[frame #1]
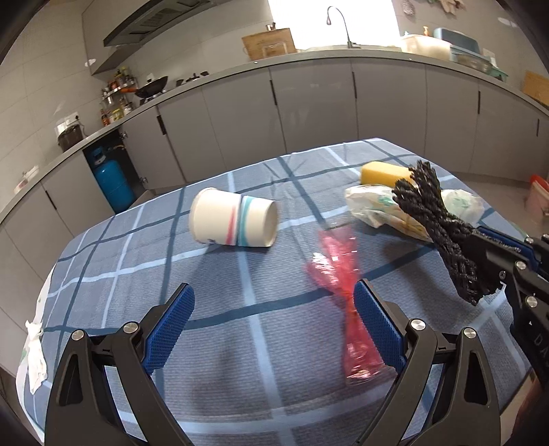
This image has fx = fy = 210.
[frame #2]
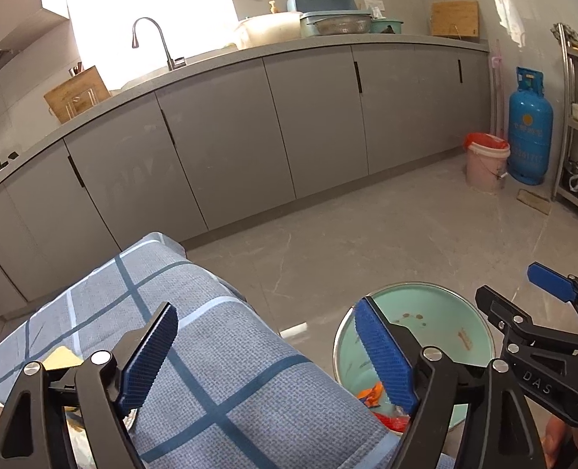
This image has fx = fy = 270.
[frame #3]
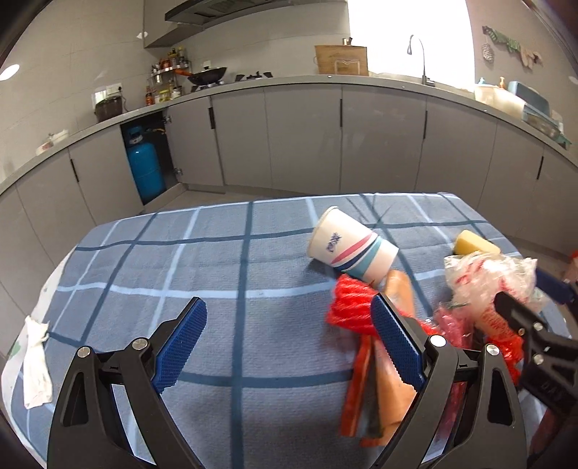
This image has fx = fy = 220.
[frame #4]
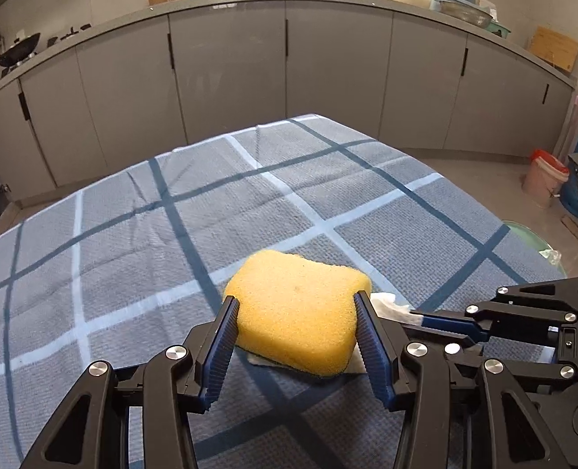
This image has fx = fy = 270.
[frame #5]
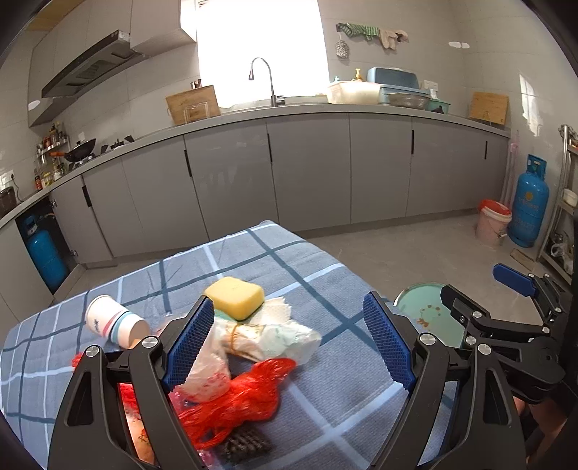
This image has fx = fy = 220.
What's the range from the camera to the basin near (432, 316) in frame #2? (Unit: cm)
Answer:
About 36.5 centimeters
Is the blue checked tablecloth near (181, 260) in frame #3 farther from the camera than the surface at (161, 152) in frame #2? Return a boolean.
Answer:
False
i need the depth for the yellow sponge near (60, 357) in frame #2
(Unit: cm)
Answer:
About 16.3 centimeters
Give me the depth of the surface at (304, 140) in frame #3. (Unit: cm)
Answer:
About 114.6 centimeters
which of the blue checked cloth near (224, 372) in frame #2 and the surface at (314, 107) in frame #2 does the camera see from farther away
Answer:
The surface at (314, 107) in frame #2
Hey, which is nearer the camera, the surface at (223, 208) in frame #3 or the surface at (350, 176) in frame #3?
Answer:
The surface at (223, 208) in frame #3
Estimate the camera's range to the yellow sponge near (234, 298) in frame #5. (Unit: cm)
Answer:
About 25.8 centimeters
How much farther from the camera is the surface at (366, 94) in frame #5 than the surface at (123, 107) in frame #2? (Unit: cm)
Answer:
18.4 centimeters
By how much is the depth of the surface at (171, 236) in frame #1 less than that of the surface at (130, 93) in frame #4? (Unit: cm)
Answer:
55.5 centimeters
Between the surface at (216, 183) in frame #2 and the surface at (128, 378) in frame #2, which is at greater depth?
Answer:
The surface at (216, 183) in frame #2
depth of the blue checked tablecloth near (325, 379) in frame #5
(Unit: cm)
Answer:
About 20.3 centimeters
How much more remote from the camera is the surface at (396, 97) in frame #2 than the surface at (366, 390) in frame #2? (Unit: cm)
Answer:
About 70.1 centimeters
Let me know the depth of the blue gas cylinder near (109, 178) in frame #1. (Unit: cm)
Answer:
About 131.5 centimeters
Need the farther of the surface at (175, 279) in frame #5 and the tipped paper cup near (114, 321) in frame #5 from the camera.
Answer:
The surface at (175, 279) in frame #5
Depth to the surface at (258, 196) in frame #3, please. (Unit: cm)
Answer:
About 148.7 centimeters
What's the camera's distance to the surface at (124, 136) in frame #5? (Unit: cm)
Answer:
About 133.5 centimeters
